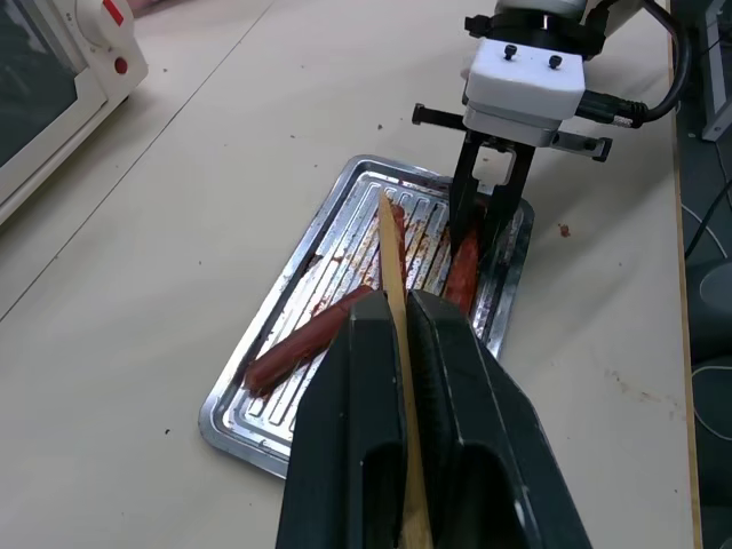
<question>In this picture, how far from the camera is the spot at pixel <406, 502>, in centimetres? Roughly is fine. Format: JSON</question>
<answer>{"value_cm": 7}</answer>
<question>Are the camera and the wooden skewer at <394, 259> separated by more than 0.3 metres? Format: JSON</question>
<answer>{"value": false}</answer>
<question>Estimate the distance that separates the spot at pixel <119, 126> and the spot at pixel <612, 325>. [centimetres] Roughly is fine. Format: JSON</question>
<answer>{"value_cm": 41}</answer>
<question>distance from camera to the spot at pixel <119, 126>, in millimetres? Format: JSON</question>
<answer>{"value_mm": 393}</answer>
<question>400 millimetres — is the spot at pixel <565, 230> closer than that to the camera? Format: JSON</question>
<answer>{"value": true}</answer>
